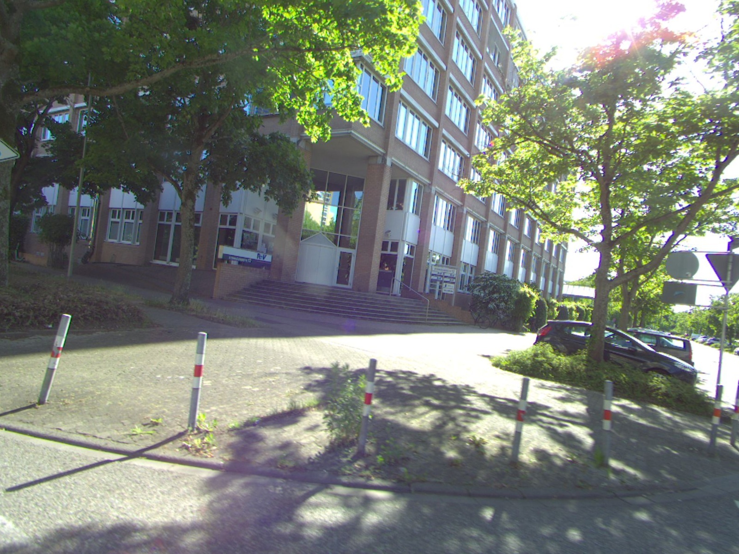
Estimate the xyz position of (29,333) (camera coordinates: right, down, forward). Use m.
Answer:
(-5.22, 0.83, 7.01)

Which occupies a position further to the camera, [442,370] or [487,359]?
[487,359]

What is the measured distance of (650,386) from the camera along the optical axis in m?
9.60

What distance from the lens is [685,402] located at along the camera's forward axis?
913cm

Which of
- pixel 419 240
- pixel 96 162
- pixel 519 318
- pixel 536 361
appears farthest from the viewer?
pixel 519 318

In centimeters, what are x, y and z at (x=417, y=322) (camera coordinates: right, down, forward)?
(209, 193, 1985)

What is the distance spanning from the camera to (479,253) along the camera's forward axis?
3656 cm

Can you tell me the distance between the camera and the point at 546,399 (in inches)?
309

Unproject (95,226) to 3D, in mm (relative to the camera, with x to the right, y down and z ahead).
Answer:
(-18062, -3203, 30265)

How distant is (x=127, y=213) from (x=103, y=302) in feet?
80.4

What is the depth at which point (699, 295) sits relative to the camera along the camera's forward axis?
9.10 metres

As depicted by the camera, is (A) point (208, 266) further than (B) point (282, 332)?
Yes

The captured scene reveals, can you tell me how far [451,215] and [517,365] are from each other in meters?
21.7

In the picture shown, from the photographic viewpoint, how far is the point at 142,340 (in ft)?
25.3

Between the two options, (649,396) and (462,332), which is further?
(462,332)

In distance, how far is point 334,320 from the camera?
16.3 metres

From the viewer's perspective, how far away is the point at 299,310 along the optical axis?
17672 mm

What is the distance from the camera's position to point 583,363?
10.6 m

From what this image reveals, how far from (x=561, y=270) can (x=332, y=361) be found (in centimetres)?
6661

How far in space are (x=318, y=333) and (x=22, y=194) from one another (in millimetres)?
15983

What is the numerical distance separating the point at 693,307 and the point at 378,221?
15045mm

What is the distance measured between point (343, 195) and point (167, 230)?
1121 centimetres

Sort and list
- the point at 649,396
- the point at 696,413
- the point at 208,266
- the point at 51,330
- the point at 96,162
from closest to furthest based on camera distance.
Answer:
the point at 51,330 → the point at 696,413 → the point at 649,396 → the point at 96,162 → the point at 208,266
